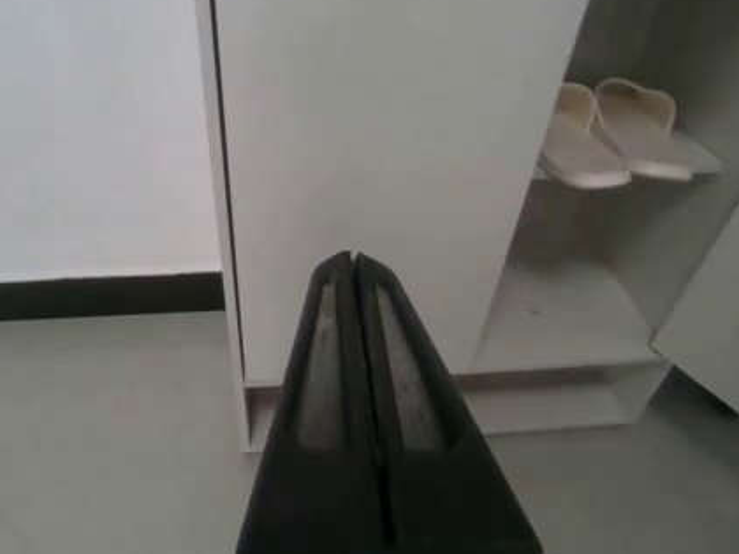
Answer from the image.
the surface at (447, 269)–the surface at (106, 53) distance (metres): 0.415
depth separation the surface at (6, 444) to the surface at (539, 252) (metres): 0.152
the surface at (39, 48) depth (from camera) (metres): 0.566
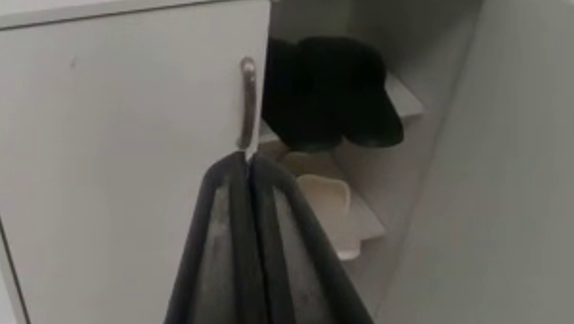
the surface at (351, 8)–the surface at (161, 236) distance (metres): 0.434
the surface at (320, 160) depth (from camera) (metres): 0.941
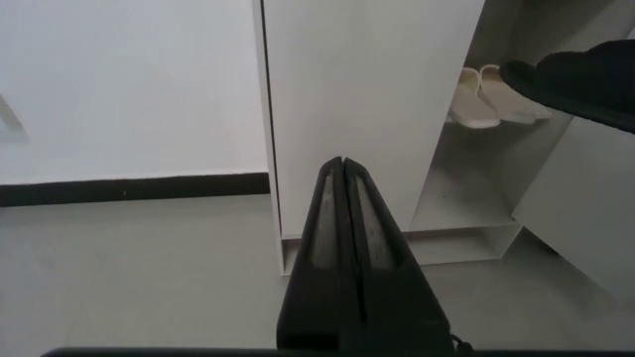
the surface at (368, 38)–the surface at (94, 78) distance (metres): 0.543
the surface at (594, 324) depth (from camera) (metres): 0.638
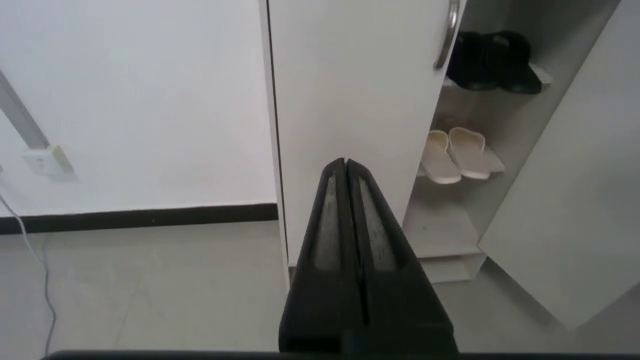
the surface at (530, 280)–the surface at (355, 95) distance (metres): 0.556
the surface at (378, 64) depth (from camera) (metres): 0.424
